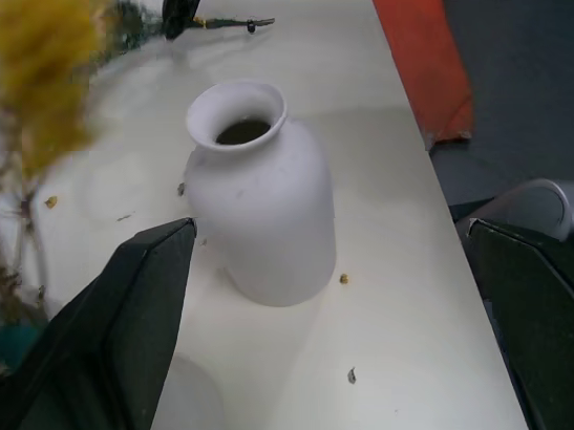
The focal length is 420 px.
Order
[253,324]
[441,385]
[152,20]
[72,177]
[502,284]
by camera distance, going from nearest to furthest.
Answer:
[502,284] < [441,385] < [253,324] < [72,177] < [152,20]

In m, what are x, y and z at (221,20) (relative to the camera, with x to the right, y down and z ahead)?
(-0.074, -0.223, 0.465)

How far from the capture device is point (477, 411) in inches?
8.75

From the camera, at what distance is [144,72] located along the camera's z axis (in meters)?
0.445

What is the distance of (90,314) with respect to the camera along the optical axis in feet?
0.211

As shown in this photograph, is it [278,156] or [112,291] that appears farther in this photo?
[278,156]

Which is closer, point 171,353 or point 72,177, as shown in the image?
point 171,353

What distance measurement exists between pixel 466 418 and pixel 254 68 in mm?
354

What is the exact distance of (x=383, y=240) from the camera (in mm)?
290

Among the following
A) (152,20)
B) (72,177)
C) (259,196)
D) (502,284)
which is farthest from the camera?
(152,20)

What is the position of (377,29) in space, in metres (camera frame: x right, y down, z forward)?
(0.096, -0.198, 0.432)

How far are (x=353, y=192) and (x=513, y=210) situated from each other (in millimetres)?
216

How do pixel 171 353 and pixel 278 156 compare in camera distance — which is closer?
pixel 171 353

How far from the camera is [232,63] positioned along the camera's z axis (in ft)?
1.416

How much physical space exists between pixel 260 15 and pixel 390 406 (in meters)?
0.432

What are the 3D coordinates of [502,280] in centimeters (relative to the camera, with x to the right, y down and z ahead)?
(4.7, 1.4, 8.9)

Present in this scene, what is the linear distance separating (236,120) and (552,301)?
163 mm

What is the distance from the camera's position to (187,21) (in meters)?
0.391

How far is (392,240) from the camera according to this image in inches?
11.39

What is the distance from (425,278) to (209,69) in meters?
0.307

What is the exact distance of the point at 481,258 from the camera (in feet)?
0.321

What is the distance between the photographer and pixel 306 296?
0.878ft

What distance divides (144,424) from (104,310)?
0.077 ft
